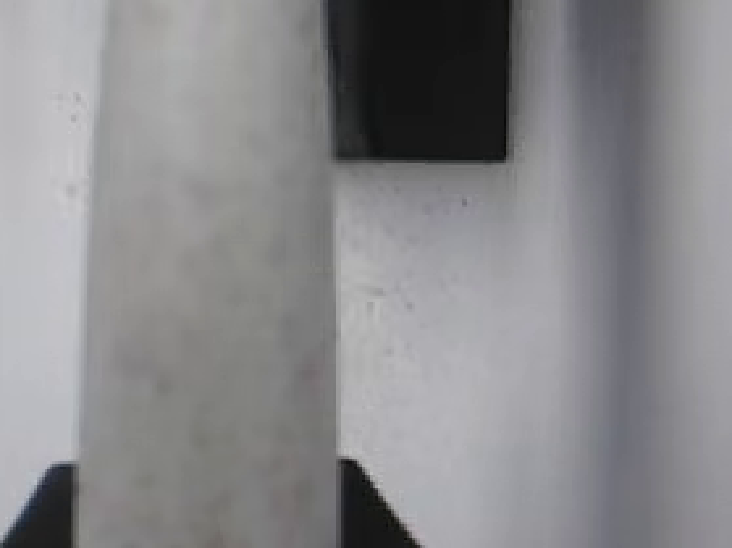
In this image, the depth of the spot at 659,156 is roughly 28.2 cm.
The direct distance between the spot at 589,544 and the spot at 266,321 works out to 21.1 cm.
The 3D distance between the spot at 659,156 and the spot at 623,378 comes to 4.8 cm.
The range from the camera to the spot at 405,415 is 28.3 cm.
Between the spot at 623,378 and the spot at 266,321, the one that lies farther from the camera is the spot at 623,378.
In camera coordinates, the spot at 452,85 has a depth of 28.0 cm.
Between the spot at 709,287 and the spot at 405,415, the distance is 6.9 cm.
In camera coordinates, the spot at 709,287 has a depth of 28.1 cm.
